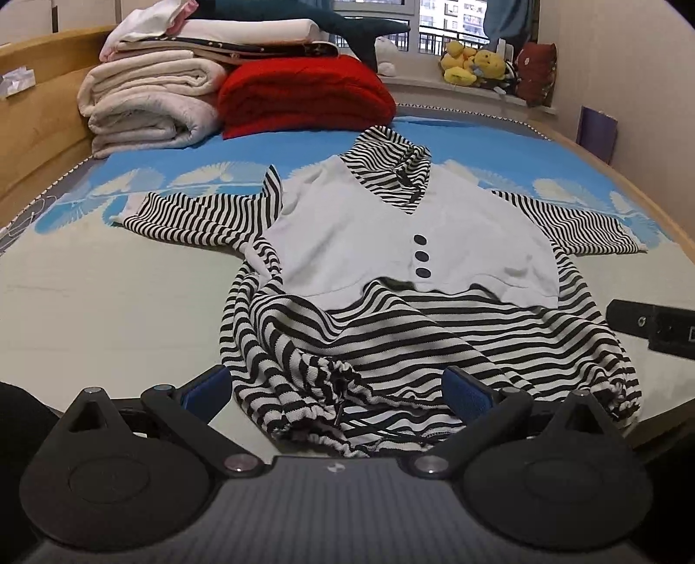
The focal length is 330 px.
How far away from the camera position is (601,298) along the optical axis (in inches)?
15.07

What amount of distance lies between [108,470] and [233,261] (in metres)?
0.422

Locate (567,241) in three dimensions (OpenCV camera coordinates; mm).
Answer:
(421, -90, 479)

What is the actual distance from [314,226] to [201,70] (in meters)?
0.836

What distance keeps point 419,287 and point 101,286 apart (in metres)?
0.473

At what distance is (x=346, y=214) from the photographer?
52.4 cm

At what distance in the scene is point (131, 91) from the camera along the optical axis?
2.603 ft

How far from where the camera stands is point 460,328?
34.1cm

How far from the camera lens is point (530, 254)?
16.47 inches

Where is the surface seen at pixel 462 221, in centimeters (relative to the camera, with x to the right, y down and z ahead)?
(20.7, -11.5, 50.7)

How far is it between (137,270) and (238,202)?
0.215 metres

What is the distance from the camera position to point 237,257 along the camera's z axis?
1.491 feet

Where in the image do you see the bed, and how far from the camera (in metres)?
(108, 312), 0.368 metres

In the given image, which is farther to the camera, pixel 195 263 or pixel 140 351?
pixel 195 263

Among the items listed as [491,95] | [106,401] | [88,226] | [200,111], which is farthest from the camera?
[491,95]

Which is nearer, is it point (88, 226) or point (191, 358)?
point (191, 358)

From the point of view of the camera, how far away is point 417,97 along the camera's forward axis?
1.311 metres

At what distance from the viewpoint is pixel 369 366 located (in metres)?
0.292
